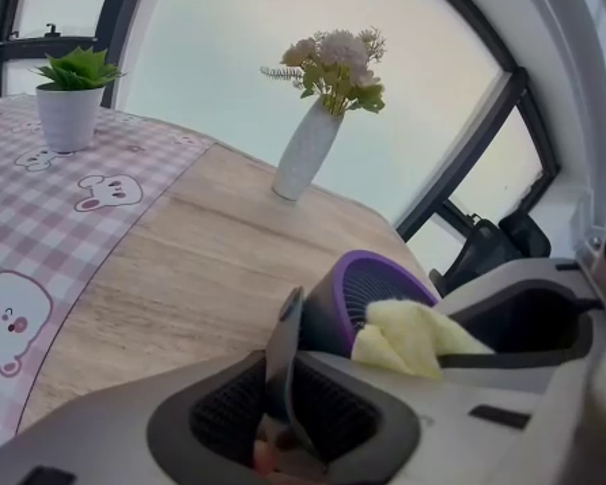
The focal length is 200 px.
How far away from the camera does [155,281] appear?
0.486 ft

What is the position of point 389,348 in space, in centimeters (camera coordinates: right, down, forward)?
(3.3, 3.9, 6.9)

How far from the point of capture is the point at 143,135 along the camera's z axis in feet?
1.05

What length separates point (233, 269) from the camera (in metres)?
0.20

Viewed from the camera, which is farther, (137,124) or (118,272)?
(137,124)

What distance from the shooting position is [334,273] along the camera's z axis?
139 mm

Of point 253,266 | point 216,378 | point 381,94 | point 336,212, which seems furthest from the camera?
point 336,212

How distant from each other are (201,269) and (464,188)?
4.639 feet

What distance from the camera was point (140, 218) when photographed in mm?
185

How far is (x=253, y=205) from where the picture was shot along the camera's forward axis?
1.054 feet

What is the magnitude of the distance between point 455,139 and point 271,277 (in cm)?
123.8

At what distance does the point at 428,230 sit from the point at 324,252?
115.9 centimetres

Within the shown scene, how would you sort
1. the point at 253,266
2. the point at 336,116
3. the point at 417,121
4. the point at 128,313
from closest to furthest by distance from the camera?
the point at 128,313 → the point at 253,266 → the point at 336,116 → the point at 417,121

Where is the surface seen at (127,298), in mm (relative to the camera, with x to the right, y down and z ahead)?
(-138, 44, 124)

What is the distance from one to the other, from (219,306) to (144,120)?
52.6 centimetres

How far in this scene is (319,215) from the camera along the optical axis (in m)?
0.43

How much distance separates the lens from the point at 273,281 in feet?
0.73

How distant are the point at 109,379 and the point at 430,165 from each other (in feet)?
4.31

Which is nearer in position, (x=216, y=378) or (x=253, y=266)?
(x=216, y=378)

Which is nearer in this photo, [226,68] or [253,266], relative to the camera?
[253,266]

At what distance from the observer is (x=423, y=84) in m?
0.74

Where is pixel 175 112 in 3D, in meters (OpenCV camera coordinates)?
(-0.535, -0.579, 0.707)

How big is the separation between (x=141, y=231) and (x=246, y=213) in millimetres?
149
